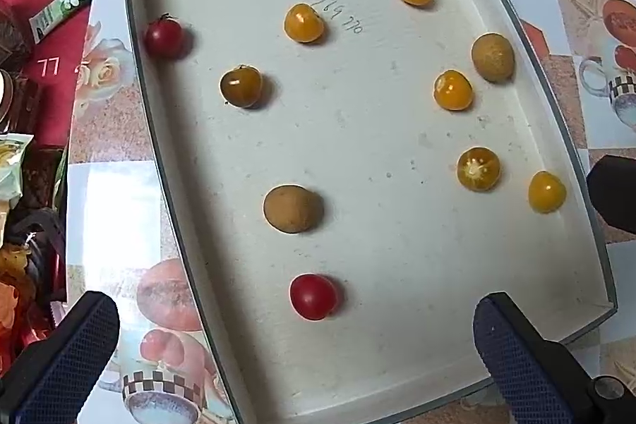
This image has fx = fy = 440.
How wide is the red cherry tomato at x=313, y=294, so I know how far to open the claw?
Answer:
roughly 2.3 cm
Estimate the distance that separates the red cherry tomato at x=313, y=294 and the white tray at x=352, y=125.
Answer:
roughly 9.3 cm
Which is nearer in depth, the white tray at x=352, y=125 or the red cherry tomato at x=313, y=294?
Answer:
the red cherry tomato
